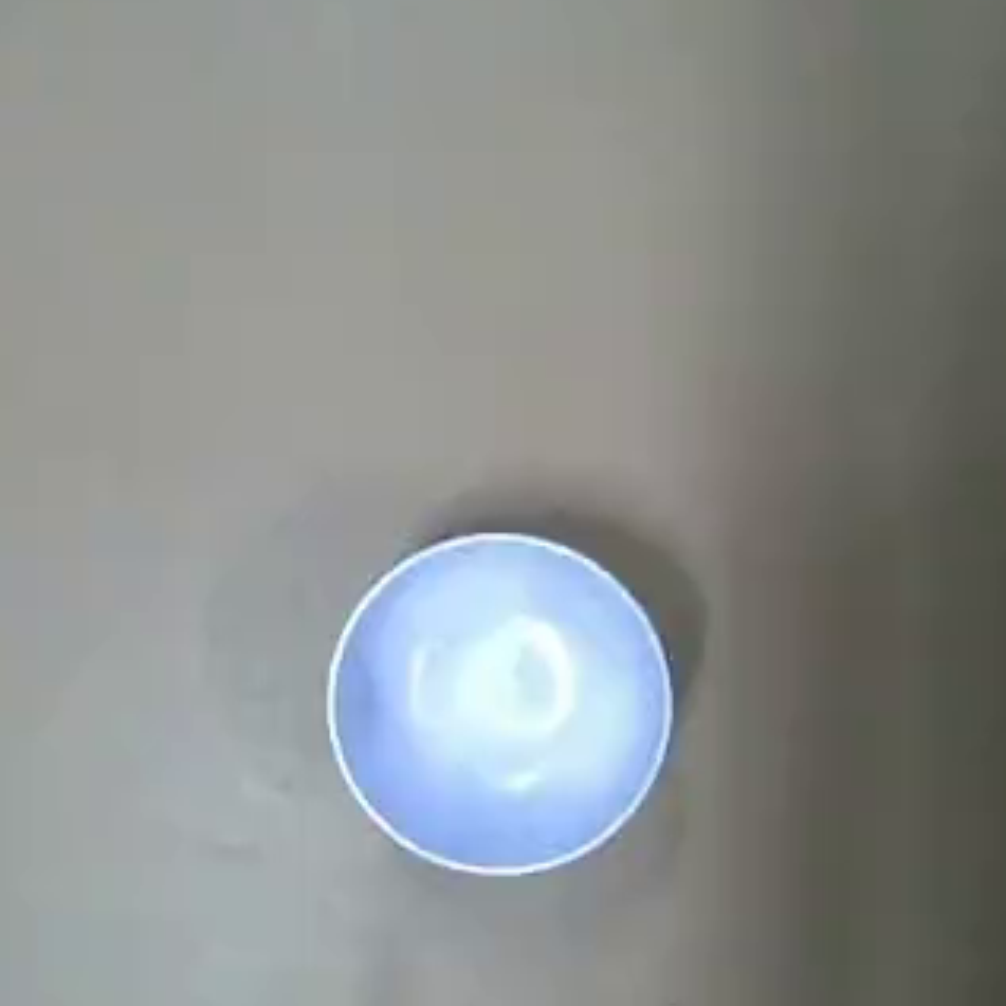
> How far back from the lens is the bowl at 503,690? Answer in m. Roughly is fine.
The depth is 0.53 m.
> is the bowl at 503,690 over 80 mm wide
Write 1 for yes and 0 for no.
1
